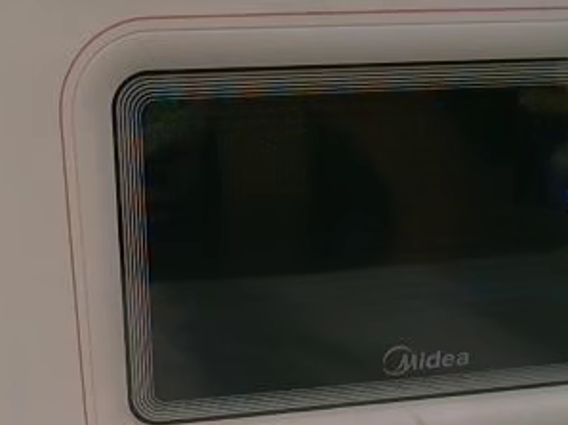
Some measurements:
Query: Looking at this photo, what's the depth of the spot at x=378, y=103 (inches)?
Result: That's 9.9 in.
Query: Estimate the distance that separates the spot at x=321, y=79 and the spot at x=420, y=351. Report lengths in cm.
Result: I get 11.2 cm.
